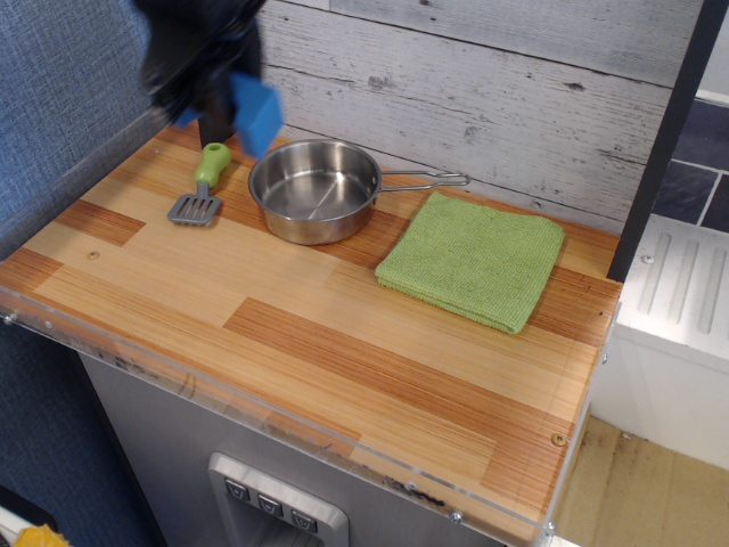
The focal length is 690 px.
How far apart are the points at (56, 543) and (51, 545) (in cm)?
0.2
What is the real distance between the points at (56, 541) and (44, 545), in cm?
0.4
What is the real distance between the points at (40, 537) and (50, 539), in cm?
0.4
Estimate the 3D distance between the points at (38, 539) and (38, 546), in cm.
0.3
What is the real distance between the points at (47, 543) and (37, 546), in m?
0.004
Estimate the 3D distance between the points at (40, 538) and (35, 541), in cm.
0.2
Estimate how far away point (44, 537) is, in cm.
25.1
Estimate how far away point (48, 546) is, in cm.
24.8
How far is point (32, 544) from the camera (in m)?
0.249
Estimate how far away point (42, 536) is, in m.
0.251
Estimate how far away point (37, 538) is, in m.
0.250
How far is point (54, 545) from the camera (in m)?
0.248
